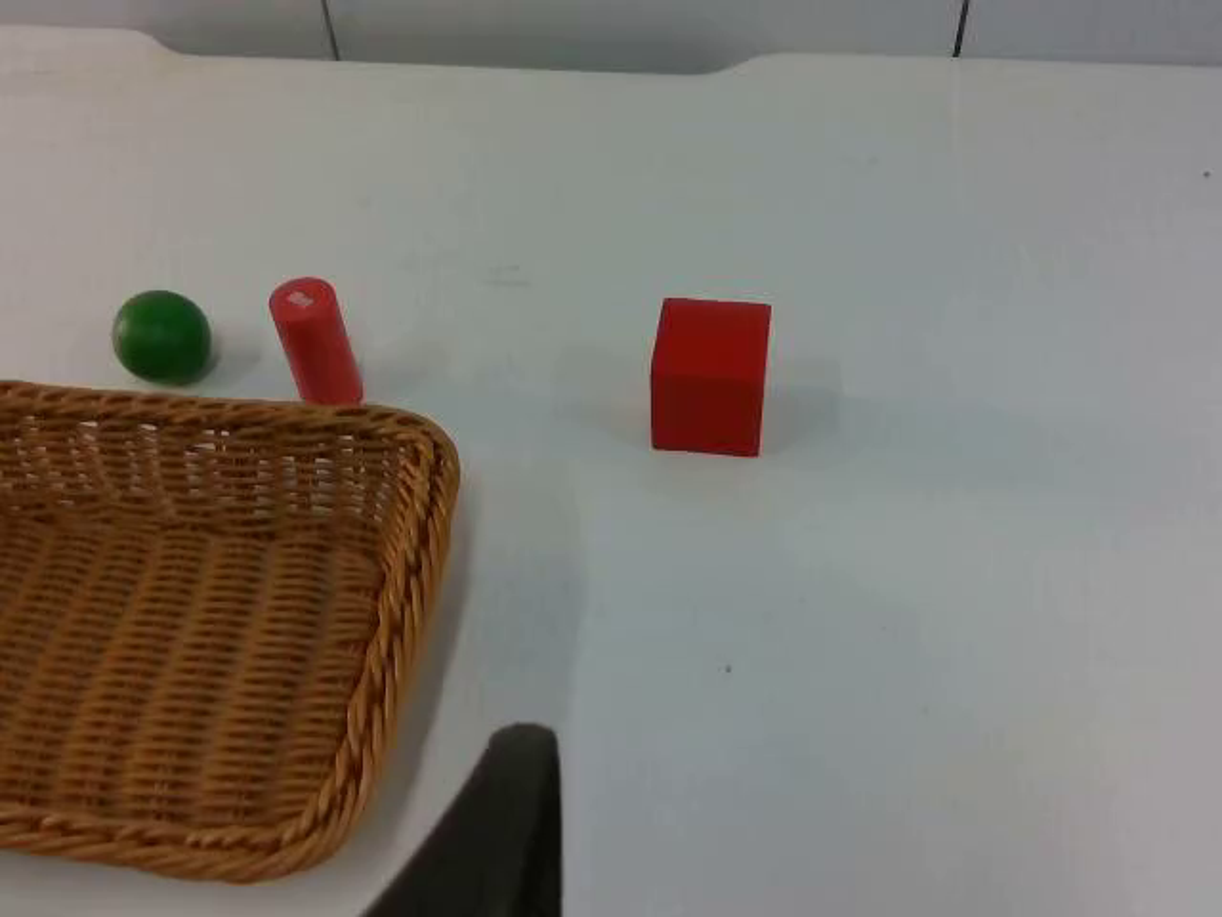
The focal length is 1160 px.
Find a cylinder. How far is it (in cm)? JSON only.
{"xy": [308, 316], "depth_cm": 50.1}
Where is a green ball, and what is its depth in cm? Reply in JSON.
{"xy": [163, 339], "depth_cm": 53.2}
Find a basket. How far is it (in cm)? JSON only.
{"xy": [222, 564], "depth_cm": 47.7}
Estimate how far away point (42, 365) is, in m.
0.576
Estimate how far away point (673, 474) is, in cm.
51.1
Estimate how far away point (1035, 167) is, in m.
0.647
